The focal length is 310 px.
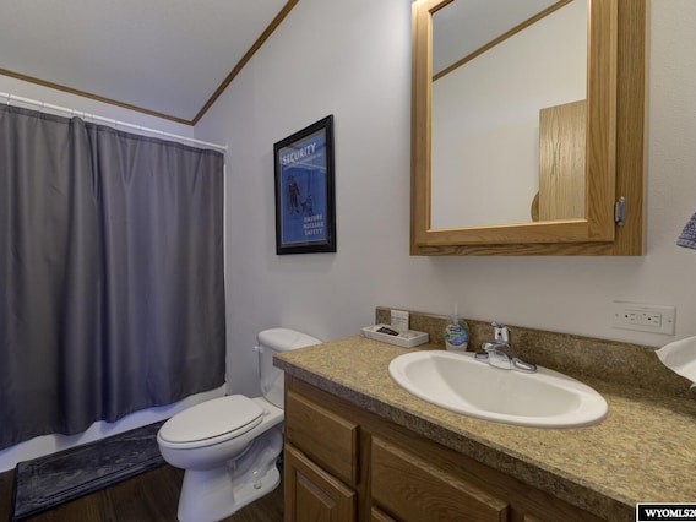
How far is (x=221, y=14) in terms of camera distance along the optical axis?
171 cm

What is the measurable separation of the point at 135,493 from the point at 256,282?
1274 millimetres

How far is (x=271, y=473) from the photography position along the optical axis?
5.49 feet

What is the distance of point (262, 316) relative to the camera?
2.06m

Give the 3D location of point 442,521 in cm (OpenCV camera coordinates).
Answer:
(19, 52, 64)

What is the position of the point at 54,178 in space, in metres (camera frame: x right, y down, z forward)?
(-1.71, -0.48, 1.74)

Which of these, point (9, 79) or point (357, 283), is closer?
point (357, 283)

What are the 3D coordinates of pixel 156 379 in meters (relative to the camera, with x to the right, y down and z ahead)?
(-1.32, 0.81, 2.09)

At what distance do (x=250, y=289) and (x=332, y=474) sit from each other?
1.51 m

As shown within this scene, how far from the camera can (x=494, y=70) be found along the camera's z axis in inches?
42.0

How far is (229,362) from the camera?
240 centimetres

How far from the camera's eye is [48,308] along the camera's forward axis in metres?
1.71

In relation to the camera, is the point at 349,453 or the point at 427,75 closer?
the point at 349,453

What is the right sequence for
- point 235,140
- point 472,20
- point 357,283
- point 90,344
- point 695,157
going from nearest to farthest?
1. point 695,157
2. point 472,20
3. point 357,283
4. point 90,344
5. point 235,140

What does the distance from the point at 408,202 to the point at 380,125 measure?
37 cm

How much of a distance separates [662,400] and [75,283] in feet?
8.25

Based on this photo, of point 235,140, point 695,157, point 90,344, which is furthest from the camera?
point 235,140

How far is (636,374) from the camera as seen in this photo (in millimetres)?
814

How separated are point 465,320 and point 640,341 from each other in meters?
0.43

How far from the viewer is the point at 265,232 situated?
2.05 m

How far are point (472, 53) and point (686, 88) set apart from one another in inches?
22.7

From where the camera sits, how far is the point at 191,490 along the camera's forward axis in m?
1.39

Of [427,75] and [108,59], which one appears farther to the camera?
[108,59]
